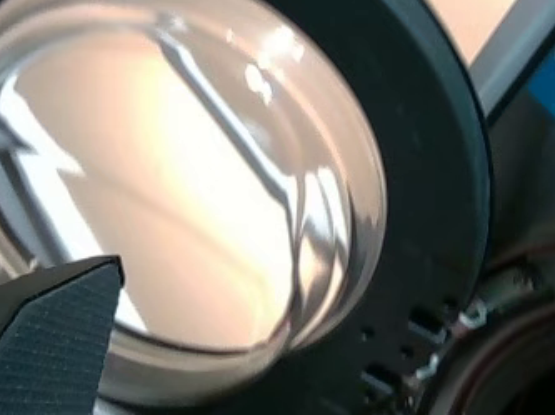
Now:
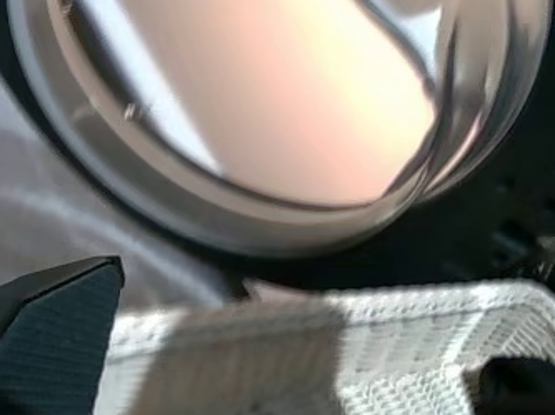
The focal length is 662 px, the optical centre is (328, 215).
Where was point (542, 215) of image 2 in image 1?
[401, 359]
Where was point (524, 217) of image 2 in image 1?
[387, 360]
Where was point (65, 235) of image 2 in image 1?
out of view
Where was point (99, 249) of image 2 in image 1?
hidden
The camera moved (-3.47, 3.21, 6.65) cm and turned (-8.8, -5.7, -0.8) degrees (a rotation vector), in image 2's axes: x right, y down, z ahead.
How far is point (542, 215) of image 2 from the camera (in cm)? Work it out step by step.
Match in image 1: (401, 359)
Lens distortion: small
Without the rotation = (401, 359) rotated by (8.8, 5.7, 0.8) degrees = (465, 258)
Parallax in x = 465 − 542 = -77 px
Pixels from centre = 465 − 328 = 137 px
Depth = (focal length × move right − pixels from centre × move ahead) / parallax = (662 × (-3.47) − 137 × 6.65) / (-77) = (-2297.14 − 911.05) / (-77) = -3208.19 / (-77) = 41.7 cm
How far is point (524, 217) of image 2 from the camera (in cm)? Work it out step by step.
Match in image 1: (387, 360)
Lens distortion: small
Without the rotation = (387, 360) rotated by (8.8, 5.7, 0.8) degrees = (451, 259)
Parallax in x = 451 − 524 = -73 px
Pixels from centre = 451 − 328 = 123 px
Depth = (focal length × move right − pixels from centre × move ahead) / parallax = (662 × (-3.47) − 123 × 6.65) / (-73) = (-2297.14 − 817.95) / (-73) = -3115.09 / (-73) = 42.7 cm
